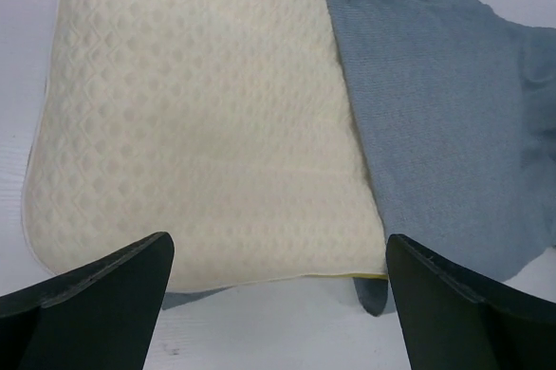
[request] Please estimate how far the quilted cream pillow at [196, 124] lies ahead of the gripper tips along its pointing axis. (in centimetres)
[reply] 16.4 cm
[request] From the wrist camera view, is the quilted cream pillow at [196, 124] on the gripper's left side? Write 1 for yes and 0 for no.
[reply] 1
